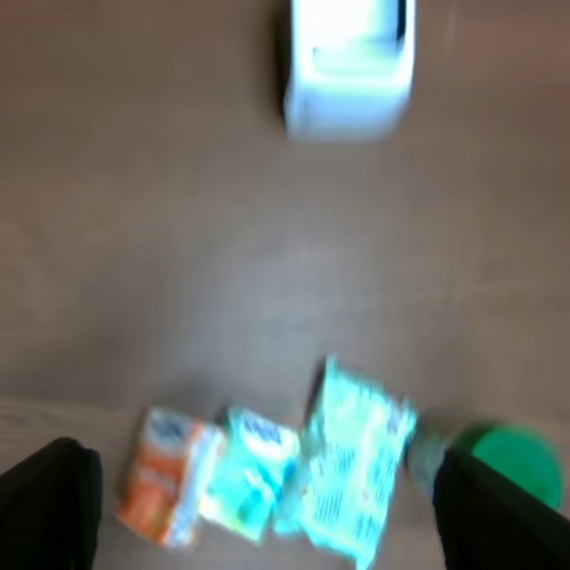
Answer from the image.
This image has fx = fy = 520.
Next: overall length of the green-and-white Kleenex pack at (262, 444). Approx. 7.2cm.
gripper aperture needed for the green-and-white Kleenex pack at (262, 444)? Approx. 4.5cm.
depth from camera for the green-and-white Kleenex pack at (262, 444) Approx. 33.9cm.
